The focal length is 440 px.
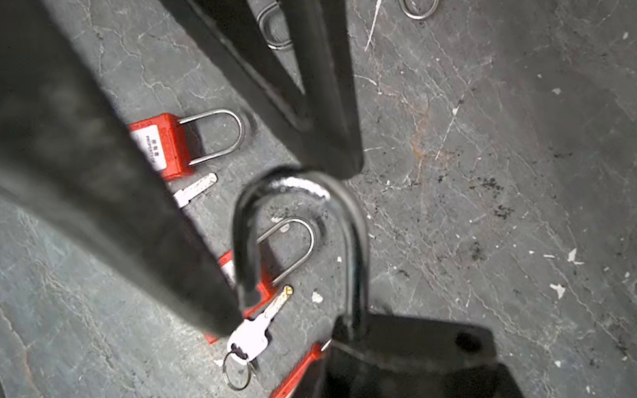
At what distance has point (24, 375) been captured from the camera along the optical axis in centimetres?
33.6

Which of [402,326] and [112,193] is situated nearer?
[112,193]

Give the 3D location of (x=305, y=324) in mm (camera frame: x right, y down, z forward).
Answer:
(-5, 76, 315)

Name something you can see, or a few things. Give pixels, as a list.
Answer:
- loose silver key (252,335)

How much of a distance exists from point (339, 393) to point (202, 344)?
249 mm

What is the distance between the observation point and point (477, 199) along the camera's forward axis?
11.77 inches

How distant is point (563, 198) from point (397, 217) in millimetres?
121

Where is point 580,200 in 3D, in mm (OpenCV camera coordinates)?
(188, 3, 290)

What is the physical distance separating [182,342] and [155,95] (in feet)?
0.504

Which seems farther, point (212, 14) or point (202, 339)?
point (202, 339)

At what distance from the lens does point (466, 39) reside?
0.973 ft

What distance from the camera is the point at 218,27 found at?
0.104 meters

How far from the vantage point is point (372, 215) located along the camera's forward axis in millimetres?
308

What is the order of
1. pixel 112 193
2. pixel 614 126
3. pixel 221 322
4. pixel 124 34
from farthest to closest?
pixel 124 34, pixel 614 126, pixel 221 322, pixel 112 193

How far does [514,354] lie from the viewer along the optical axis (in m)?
0.299

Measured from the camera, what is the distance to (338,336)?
0.092 m

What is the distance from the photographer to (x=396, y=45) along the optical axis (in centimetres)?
30.2

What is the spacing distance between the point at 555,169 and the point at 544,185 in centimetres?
1.4
